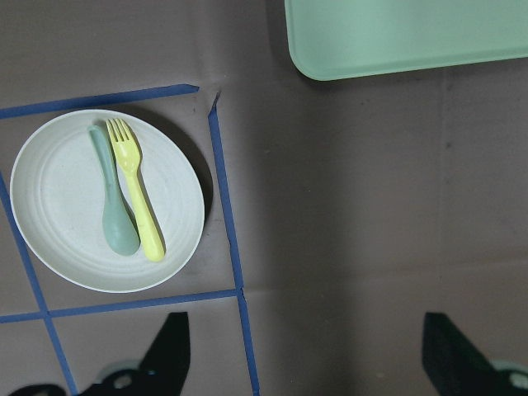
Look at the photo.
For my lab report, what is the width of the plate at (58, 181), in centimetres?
19.8 centimetres
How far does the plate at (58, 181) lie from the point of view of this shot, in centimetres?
41.0 centimetres
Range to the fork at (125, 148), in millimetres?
381 millimetres
